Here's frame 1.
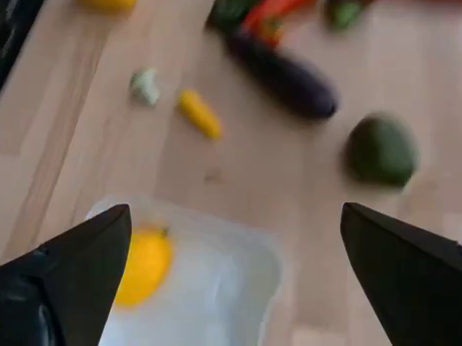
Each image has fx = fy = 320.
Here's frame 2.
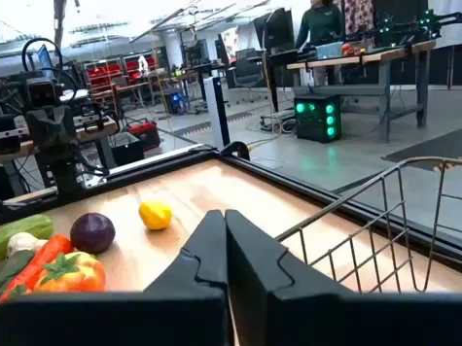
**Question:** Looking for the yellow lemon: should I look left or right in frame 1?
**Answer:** Left.

